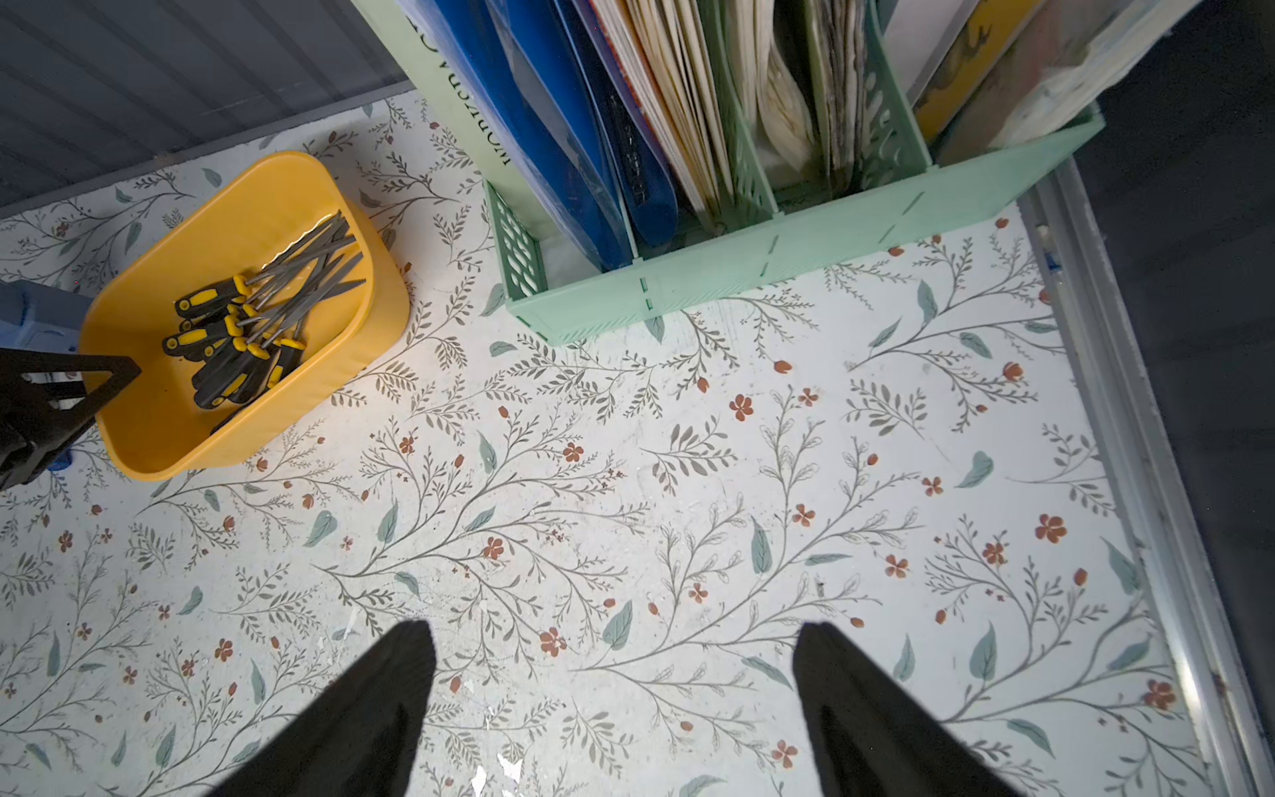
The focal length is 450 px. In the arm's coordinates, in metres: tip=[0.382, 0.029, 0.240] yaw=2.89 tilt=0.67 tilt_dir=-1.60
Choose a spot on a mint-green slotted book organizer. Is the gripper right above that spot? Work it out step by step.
Mint-green slotted book organizer: pixel (914, 200)
Where the gripper would land: (674, 531)
Offset right in the picture ≈ 0.142 m
Offset up in the picture ≈ 0.181 m
Picture right, in the arm's axes = (cos(yaw), sin(yaw)) = (cos(2.89), sin(2.89)) = (-0.969, 0.249)
Picture up, in the arm's axes = (-sin(yaw), cos(yaw)) = (-0.249, -0.969)
Move = offset right · picture right + offset up · picture up = 0.142 · (-0.969, 0.249) + 0.181 · (-0.249, -0.969) = (-0.183, -0.140) m
New position = tip + move = (0.382, 0.029) + (-0.183, -0.140) = (0.199, -0.111) m
Length of the move = √((-0.183)² + (-0.140)²) = 0.230 m
Lined up (within 0.02 m)? 0.230 ≥ 0.02, so no
